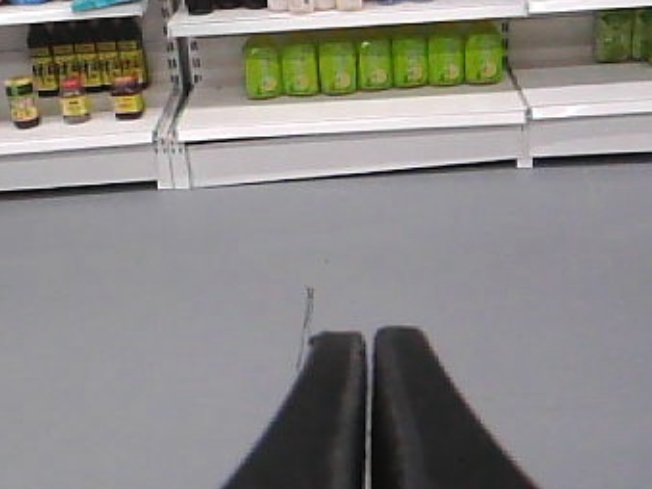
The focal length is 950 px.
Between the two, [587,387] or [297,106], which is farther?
[297,106]

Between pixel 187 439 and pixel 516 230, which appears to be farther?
pixel 516 230

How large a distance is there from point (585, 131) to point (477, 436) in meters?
2.376

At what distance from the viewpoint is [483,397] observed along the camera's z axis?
1634mm

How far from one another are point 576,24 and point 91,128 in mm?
1334

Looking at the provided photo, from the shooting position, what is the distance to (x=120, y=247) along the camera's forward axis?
7.240 feet

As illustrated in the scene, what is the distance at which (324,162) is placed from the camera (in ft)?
7.949

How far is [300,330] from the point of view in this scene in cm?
185.1

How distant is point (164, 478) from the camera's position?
5.003ft

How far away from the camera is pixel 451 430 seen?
0.093 m

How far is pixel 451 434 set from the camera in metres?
0.092

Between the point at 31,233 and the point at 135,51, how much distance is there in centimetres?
59.5

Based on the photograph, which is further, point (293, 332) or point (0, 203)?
point (0, 203)

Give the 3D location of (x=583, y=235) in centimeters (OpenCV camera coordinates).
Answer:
(56.9, -1.9, 209.1)

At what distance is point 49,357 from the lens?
72.55 inches

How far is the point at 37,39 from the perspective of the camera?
256.4cm

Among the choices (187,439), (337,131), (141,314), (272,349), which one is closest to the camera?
(187,439)

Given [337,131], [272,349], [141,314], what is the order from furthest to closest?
[337,131]
[141,314]
[272,349]

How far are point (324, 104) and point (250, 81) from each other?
20.9 centimetres

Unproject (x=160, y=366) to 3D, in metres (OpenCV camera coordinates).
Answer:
(-0.303, 0.222, 1.788)

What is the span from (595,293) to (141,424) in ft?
2.941

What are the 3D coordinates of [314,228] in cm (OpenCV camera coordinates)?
(-2.7, -3.8, 221.7)

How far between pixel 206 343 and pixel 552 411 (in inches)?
25.78
